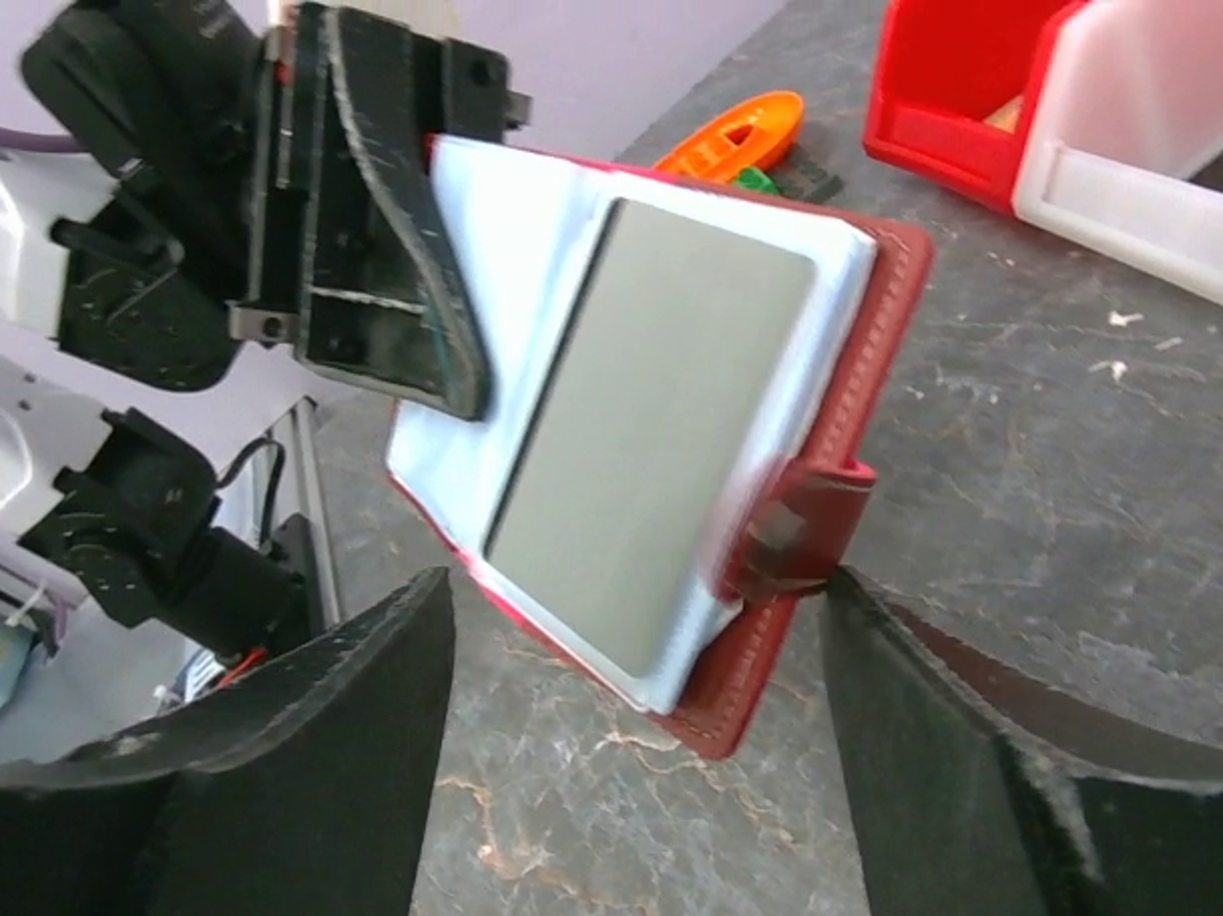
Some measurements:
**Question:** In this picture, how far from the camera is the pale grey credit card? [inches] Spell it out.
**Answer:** seven inches

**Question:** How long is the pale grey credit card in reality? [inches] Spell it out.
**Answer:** three inches

